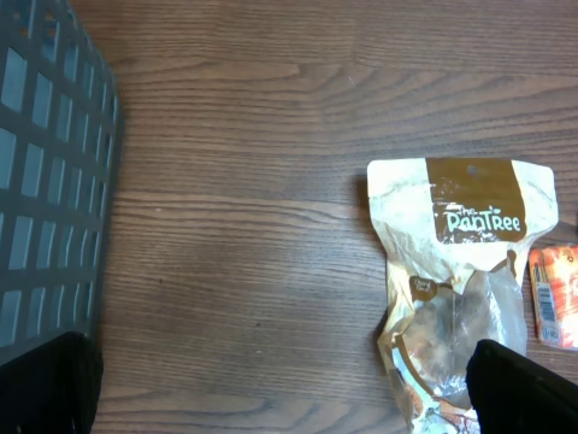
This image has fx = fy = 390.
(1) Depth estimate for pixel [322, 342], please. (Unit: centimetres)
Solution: 31.7
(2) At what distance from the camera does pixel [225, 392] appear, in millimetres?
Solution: 313
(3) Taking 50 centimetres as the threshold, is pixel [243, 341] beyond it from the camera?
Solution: No.
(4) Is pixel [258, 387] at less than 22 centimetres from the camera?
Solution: No.
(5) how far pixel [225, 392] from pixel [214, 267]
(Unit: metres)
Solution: 0.101
